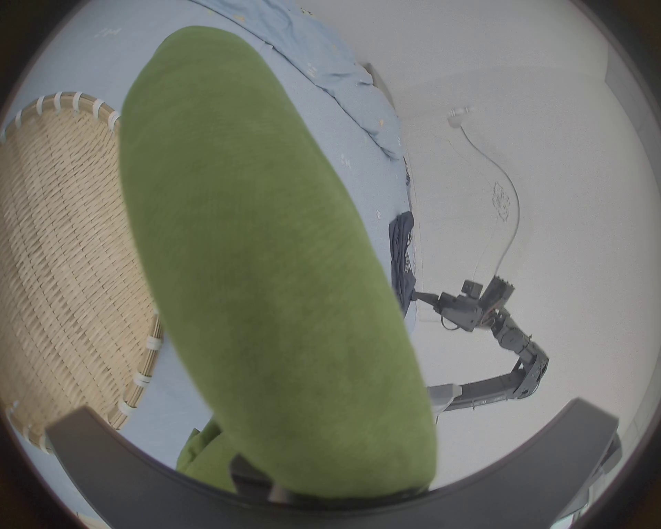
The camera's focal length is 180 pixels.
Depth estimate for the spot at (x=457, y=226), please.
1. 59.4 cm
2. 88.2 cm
2. 88.2 cm
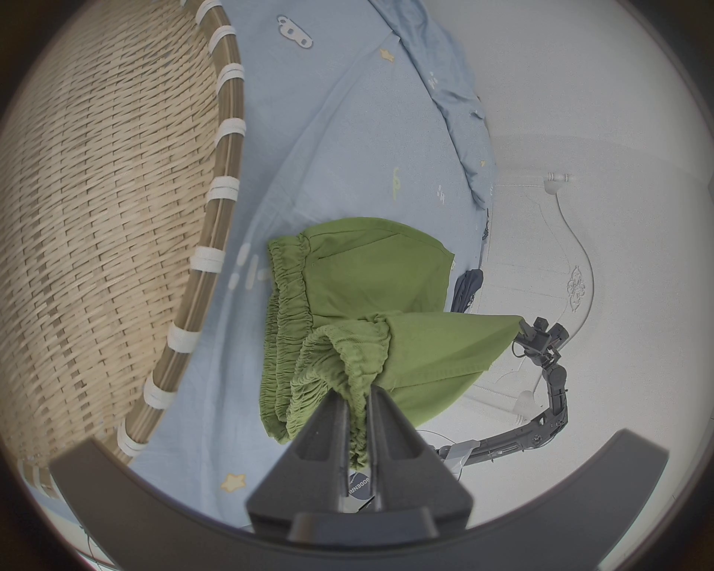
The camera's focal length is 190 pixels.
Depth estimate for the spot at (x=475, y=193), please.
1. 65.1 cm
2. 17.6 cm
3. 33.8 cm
1. 65.1 cm
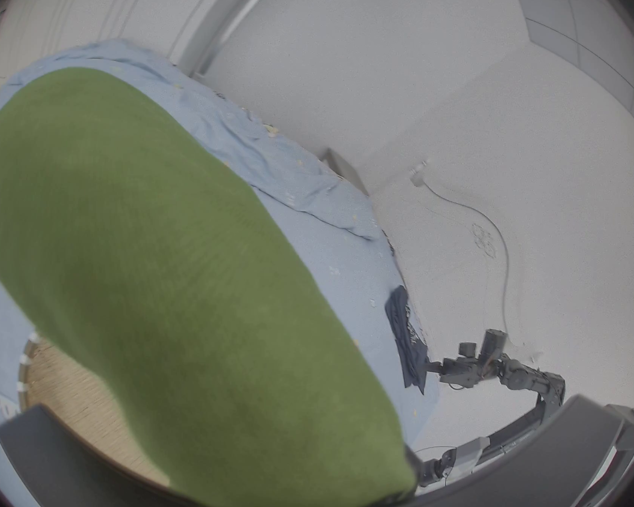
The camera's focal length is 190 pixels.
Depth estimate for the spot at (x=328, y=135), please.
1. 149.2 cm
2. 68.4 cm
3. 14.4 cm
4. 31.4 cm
1. 149.2 cm
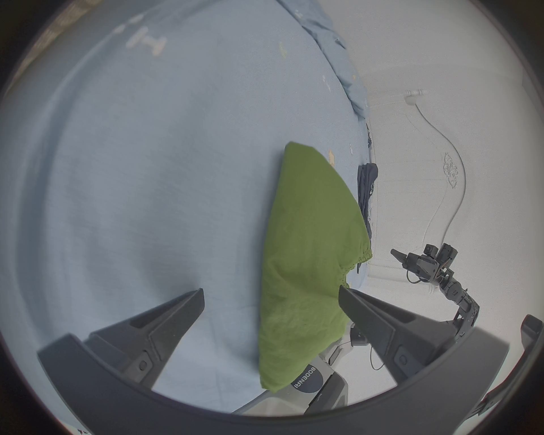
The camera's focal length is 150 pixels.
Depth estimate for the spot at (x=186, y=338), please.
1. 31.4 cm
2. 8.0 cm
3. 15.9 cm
2. 8.0 cm
